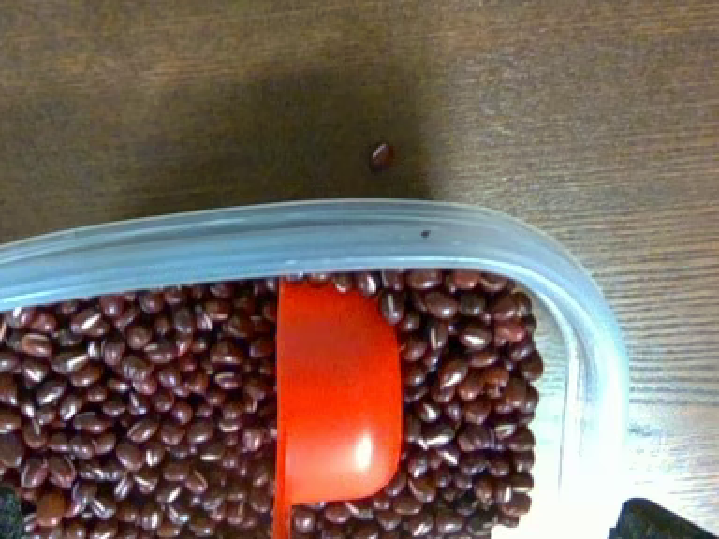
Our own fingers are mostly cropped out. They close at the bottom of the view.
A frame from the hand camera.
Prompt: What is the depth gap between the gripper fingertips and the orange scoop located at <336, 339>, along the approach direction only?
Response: 50 mm

